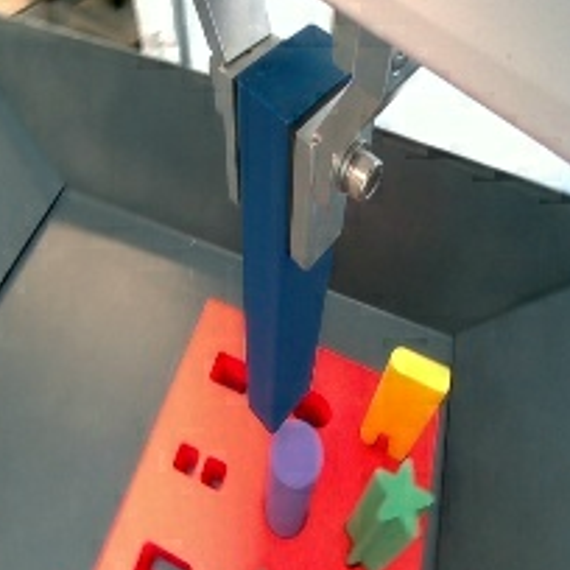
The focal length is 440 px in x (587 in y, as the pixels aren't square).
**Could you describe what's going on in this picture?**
A metal gripper is holding a long blue piece above a red board with cut-out holes, inside a dark grey bin. A purple cylinder, a green star-shaped piece and a yellow-orange block are standing on the board.

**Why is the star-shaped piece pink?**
The star-shaped piece is actually green, not pink.

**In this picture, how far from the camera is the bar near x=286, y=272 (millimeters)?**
160 millimetres

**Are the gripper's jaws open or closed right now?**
The metal jaws are closed around a long dark blue piece.

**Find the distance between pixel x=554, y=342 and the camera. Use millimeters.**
400 millimetres

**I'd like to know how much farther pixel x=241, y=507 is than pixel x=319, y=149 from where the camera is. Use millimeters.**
228 millimetres

